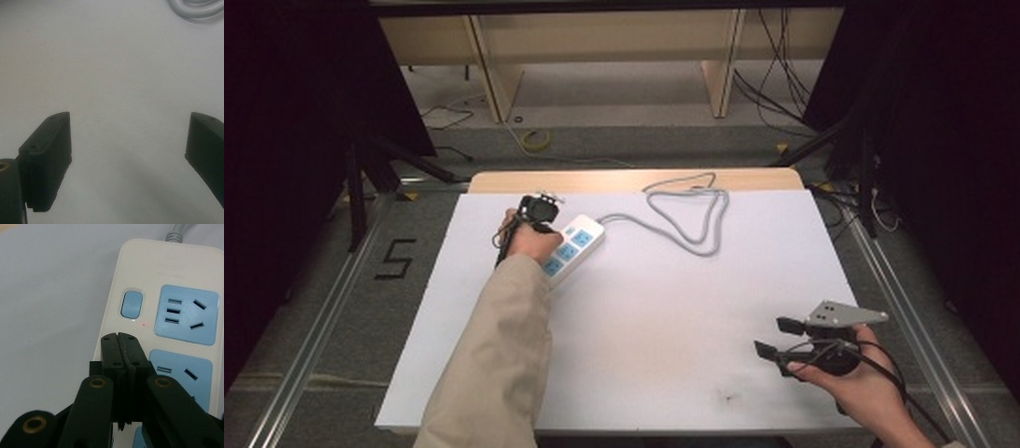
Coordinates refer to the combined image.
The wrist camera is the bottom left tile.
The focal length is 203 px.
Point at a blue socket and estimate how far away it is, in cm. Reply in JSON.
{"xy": [187, 314], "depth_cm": 11.9}
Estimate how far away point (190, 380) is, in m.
0.108
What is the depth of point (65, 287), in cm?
16.8
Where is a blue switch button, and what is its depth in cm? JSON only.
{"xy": [132, 304], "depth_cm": 12.5}
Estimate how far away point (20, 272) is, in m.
0.178
